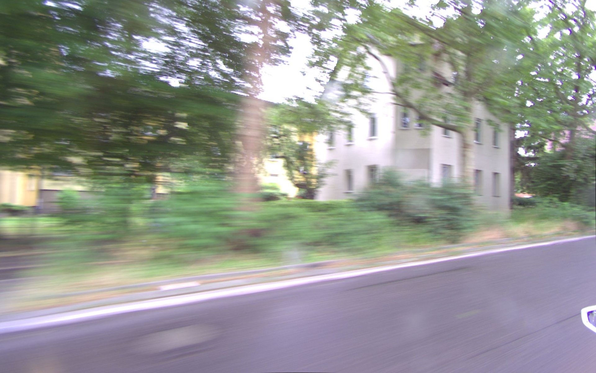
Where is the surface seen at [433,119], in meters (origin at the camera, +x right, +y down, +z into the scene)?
(4.07, -2.04, 9.37)

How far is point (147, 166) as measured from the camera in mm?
11701

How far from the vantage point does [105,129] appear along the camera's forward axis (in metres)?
9.87

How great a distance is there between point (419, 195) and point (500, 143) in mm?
17442

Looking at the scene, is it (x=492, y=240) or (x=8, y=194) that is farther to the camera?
(x=8, y=194)

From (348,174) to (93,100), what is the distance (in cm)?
1619

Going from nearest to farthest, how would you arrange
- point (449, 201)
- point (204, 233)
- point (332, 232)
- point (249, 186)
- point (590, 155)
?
1. point (204, 233)
2. point (249, 186)
3. point (332, 232)
4. point (449, 201)
5. point (590, 155)

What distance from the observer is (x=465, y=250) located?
7228 mm

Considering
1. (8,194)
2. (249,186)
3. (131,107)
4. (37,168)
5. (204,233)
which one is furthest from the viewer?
(8,194)

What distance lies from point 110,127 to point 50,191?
2396 cm

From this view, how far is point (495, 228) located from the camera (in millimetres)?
8874

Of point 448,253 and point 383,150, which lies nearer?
point 448,253

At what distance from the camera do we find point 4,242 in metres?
9.74

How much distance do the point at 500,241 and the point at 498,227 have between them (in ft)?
3.40

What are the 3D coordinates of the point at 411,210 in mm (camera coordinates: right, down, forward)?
(2863, 542, 7845)

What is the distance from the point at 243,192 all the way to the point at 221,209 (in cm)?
49

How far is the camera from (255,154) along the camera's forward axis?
6.22 meters

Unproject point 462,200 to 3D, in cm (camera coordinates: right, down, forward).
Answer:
(431, 31, 814)

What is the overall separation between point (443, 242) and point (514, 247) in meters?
2.22

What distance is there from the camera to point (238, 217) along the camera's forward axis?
18.0 feet

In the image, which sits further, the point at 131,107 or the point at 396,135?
the point at 396,135

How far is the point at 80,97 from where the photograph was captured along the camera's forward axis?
294 inches

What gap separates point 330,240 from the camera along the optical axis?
6.50 meters
